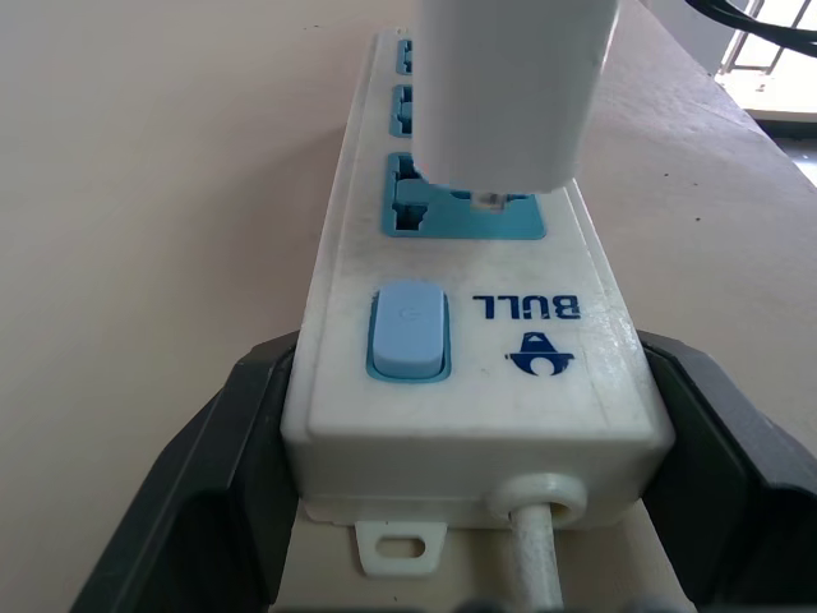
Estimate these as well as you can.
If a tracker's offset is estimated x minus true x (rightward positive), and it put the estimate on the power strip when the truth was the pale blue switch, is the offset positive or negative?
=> positive
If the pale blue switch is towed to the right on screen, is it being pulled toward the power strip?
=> yes
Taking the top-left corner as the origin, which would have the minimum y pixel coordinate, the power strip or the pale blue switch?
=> the pale blue switch
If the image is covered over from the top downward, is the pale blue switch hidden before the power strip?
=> yes
